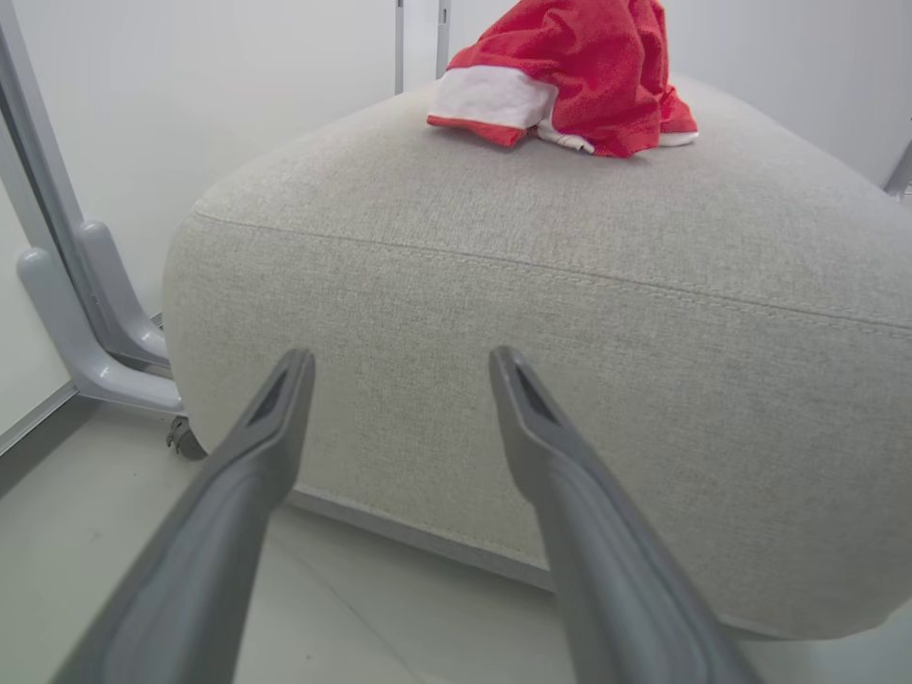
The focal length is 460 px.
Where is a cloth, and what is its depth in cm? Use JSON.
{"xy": [560, 74], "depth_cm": 30.9}
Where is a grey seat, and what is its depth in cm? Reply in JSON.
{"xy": [776, 350], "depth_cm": 21.8}
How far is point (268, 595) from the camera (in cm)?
43.0
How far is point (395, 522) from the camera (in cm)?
38.0
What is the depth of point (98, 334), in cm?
58.4
